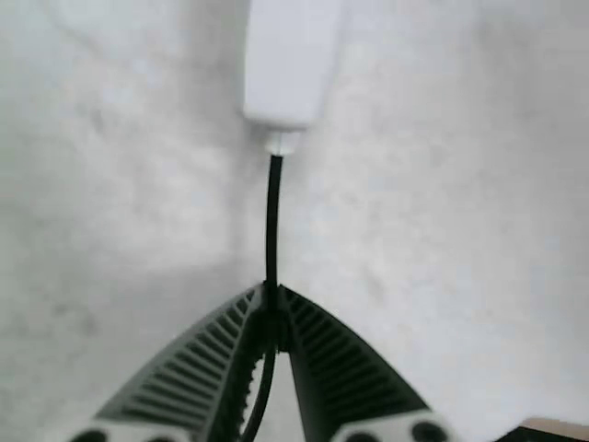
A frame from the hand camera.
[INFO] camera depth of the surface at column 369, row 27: 0.102 m
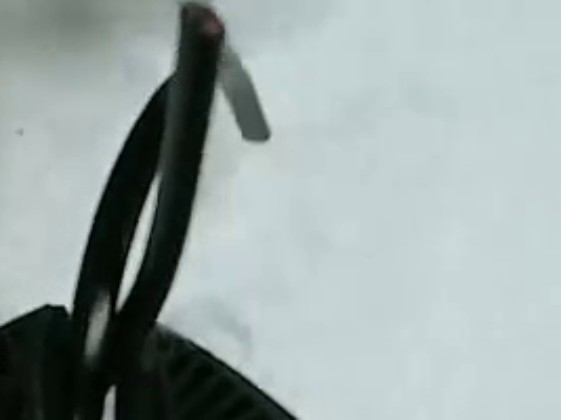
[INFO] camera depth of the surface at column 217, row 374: 0.121 m
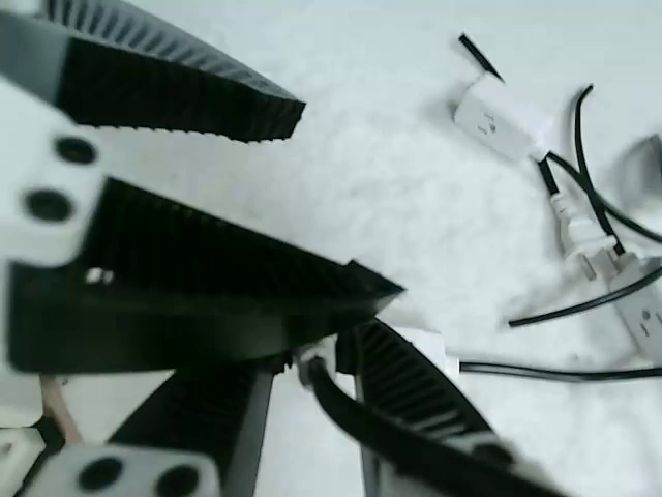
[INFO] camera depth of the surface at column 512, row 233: 0.257 m
